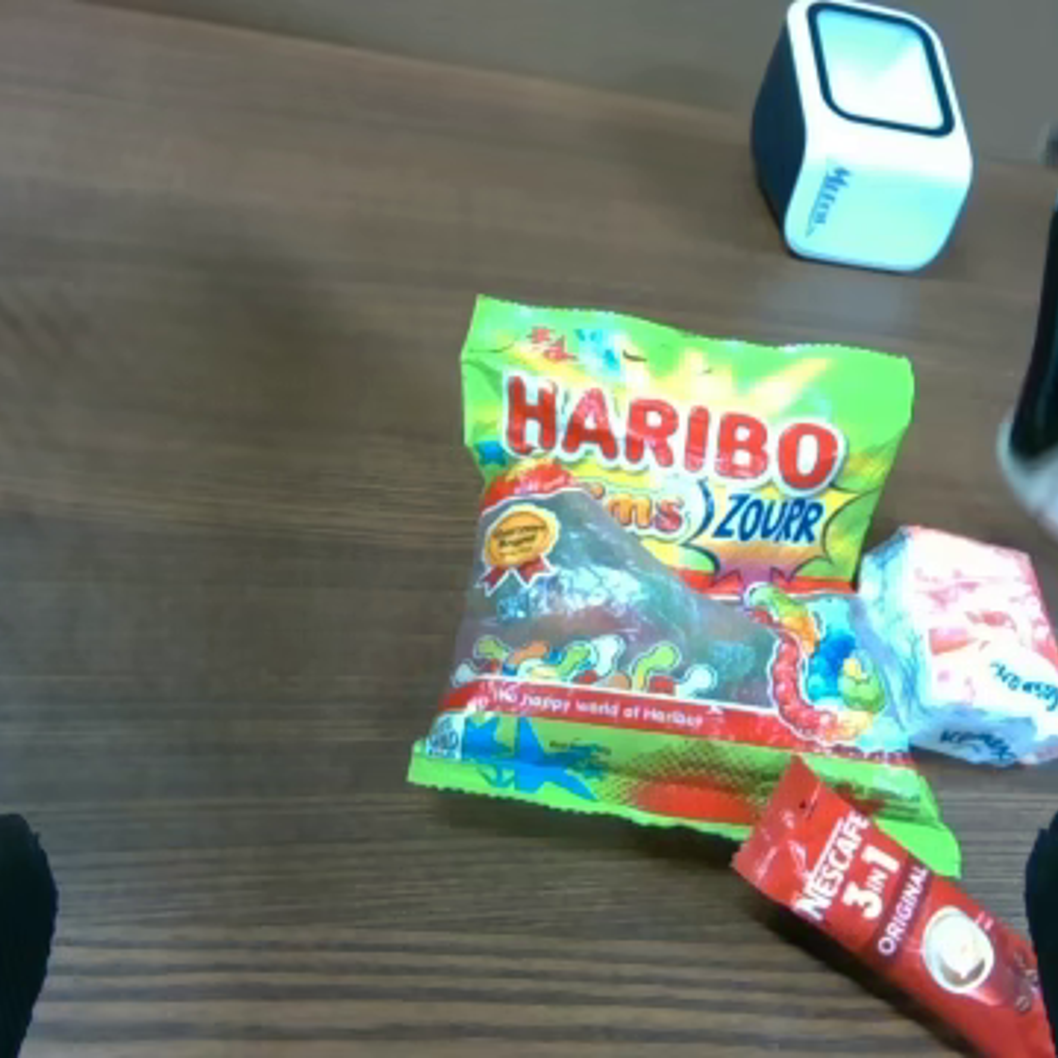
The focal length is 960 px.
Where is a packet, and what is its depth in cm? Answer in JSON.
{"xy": [821, 862], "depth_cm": 22.6}
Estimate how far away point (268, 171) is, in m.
0.43
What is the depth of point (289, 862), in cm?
22.6
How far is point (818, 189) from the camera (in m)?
0.45
